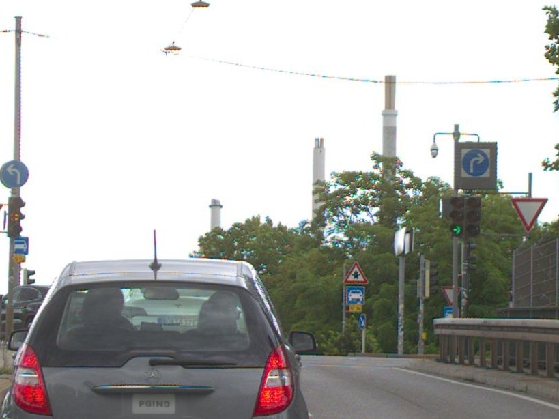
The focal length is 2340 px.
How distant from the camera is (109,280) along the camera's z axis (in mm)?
12827

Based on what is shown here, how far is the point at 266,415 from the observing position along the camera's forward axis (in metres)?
12.6

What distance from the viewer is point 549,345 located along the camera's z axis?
125ft

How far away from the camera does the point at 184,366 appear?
1247 cm

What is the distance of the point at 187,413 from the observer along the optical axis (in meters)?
12.6

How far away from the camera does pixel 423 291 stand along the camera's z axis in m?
77.5

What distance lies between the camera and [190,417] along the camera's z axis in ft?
41.1

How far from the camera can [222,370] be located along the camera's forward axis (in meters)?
12.5
